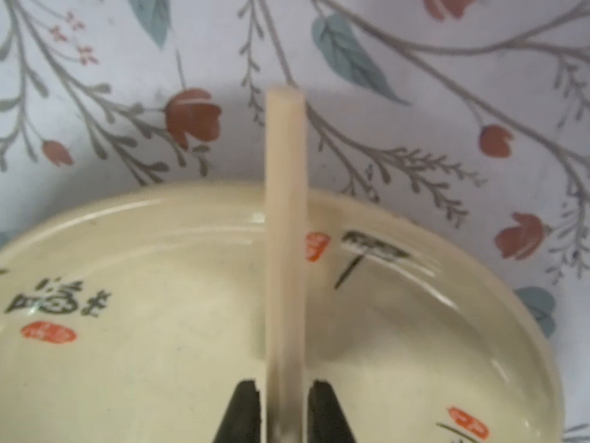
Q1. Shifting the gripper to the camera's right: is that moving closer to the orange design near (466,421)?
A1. yes

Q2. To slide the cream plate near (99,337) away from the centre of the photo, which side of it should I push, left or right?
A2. right

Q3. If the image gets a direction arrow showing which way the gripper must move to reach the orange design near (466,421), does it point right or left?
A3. right

